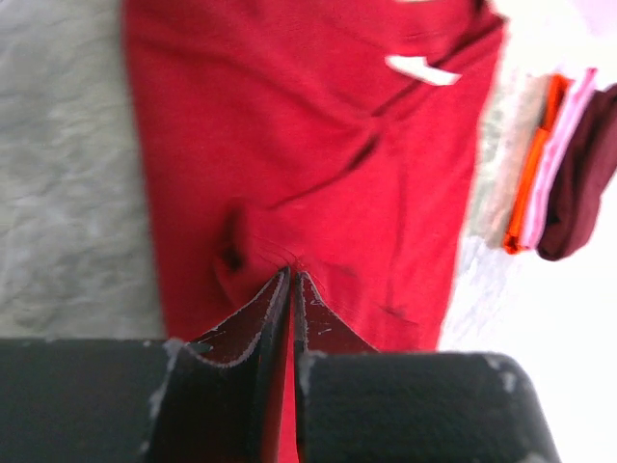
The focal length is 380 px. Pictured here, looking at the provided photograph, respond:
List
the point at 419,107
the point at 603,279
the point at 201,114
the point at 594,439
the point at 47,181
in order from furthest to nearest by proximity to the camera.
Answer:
the point at 594,439 > the point at 603,279 > the point at 419,107 > the point at 201,114 > the point at 47,181

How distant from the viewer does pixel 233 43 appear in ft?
0.376

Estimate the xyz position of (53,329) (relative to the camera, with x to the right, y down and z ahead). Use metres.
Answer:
(-0.073, 0.027, 0.107)

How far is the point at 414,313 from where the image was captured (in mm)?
274

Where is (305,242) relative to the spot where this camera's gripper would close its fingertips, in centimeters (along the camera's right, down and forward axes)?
(0.5, -1.4, 2.0)

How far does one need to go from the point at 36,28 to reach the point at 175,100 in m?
0.036

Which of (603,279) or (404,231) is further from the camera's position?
(603,279)

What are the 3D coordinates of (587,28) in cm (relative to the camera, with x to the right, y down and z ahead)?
(37.1, -27.2, 49.5)

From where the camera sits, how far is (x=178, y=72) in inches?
4.33

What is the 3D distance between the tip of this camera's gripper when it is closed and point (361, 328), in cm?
8.4

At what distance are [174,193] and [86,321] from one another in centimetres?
4.7

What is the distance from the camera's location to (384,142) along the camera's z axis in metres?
0.184

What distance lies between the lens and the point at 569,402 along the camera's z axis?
727 mm

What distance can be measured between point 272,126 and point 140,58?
0.158 ft

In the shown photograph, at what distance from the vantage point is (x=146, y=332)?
0.427ft

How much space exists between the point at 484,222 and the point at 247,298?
1.048 feet

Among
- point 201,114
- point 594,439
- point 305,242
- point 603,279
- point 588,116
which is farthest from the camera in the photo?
point 594,439

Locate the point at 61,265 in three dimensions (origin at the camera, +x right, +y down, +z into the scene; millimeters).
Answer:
(-69, 9, 104)

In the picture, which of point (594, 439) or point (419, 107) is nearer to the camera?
point (419, 107)

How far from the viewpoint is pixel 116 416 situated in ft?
0.098

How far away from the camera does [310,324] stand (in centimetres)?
9.1

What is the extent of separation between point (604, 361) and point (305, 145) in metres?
0.798

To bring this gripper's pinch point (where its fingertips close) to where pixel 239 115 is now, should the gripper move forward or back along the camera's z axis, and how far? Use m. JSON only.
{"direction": "back", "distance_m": 0.022}

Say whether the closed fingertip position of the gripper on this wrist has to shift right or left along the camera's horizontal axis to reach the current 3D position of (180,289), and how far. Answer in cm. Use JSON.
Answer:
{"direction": "left", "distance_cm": 3.9}

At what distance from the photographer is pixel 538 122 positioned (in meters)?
0.437

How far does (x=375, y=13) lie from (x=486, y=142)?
20.6cm
